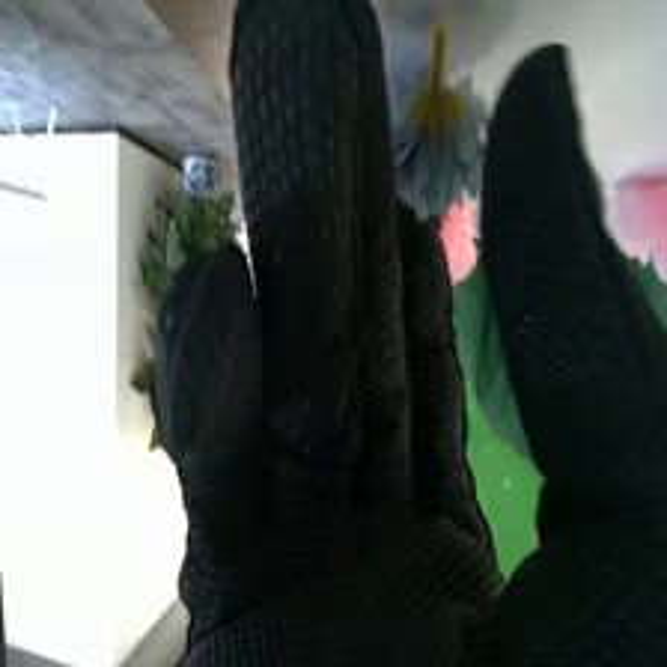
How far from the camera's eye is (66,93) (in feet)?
5.76

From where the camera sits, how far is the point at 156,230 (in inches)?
90.53

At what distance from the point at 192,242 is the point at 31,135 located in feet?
3.31

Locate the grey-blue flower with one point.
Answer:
(442,162)

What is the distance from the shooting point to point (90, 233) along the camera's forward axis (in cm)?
205.1

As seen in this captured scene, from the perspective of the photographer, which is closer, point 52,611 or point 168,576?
point 52,611

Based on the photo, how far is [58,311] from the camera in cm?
207.7

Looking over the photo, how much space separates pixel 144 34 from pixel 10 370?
166.0 centimetres

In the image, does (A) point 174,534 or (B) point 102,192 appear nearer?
(B) point 102,192

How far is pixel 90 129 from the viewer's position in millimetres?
2019

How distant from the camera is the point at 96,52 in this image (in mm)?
1498

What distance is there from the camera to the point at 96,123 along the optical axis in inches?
77.85

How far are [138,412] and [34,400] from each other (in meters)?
0.58

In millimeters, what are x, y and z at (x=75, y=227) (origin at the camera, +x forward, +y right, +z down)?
(2057, -1610, -359)

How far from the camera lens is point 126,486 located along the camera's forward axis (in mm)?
2256

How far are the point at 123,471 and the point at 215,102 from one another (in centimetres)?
150.1

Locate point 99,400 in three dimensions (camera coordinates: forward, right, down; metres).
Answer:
(2.082, -1.479, 0.244)
